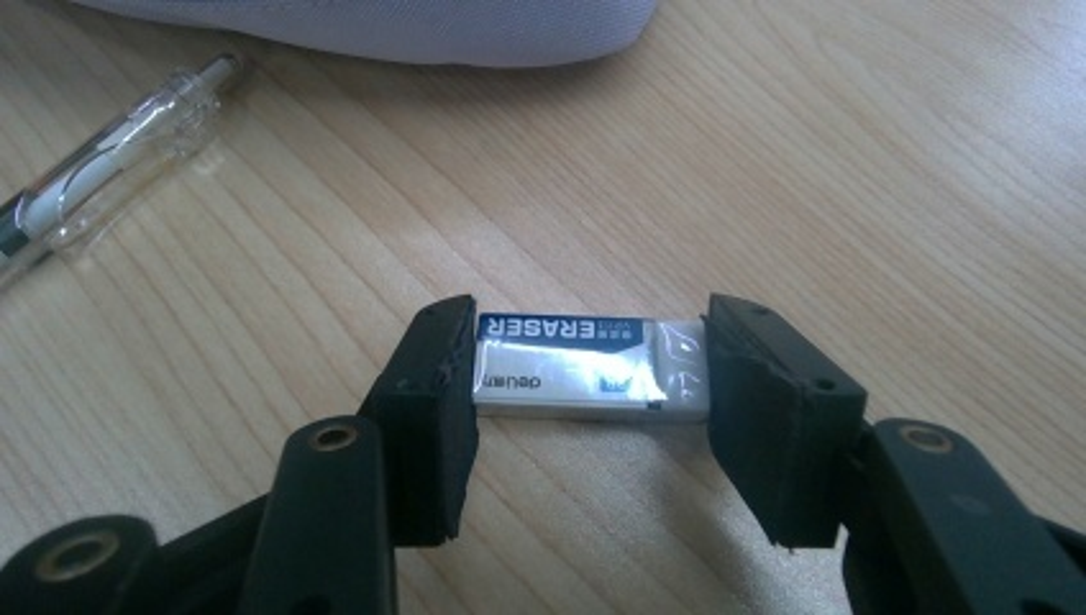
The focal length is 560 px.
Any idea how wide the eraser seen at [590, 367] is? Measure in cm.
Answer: 1.6 centimetres
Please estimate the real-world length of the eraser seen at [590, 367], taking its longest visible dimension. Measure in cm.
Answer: 3.6 centimetres
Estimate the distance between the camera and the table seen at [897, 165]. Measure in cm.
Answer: 13.3 centimetres
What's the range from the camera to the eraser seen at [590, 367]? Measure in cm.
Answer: 8.6 centimetres
